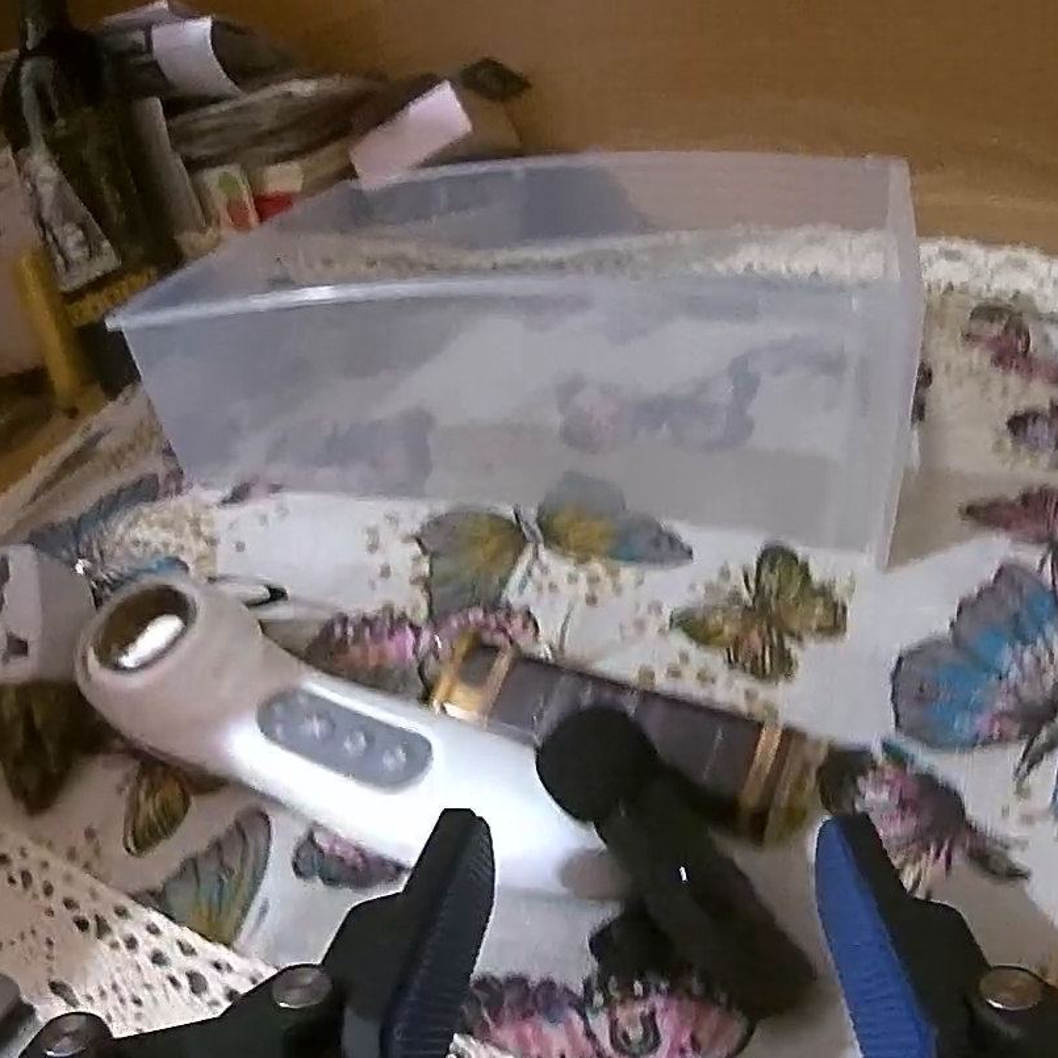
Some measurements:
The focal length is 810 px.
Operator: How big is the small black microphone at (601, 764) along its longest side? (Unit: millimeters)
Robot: Estimated 61 millimeters.
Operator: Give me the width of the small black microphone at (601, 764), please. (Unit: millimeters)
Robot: Probably around 15 millimeters.
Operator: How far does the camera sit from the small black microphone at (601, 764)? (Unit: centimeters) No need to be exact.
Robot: 13 centimeters from the camera.
